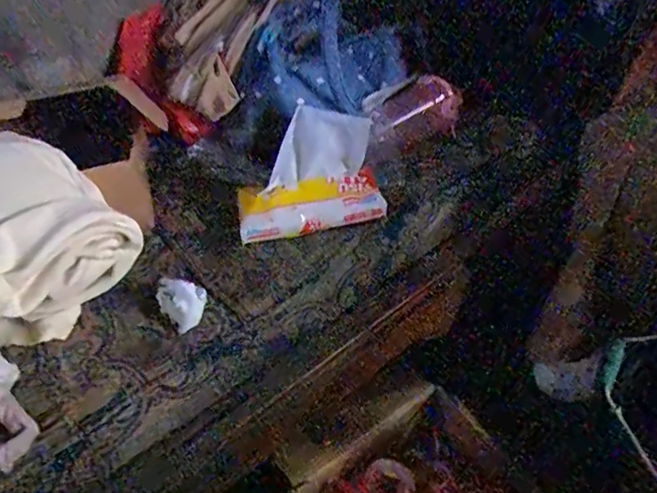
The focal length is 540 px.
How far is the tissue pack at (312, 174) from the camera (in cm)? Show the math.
Edges: (237, 203), (387, 204)
Physical size: about 17.7 cm
Apparent size = sqrt((387 - 237)^2 + (204 - 203)^2) = 150 px
Depth = focal length * physical size / apparent size = 540 * 17.7 / 150 = 63.7 cm
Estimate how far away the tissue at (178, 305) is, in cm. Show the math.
Edges: (181, 279), (181, 334)
Physical size: about 5.8 cm
Apparent size = 334 - 279 = 55 px
Depth = focal length * physical size / apparent size = 540 * 5.8 / 55 = 56.9 cm
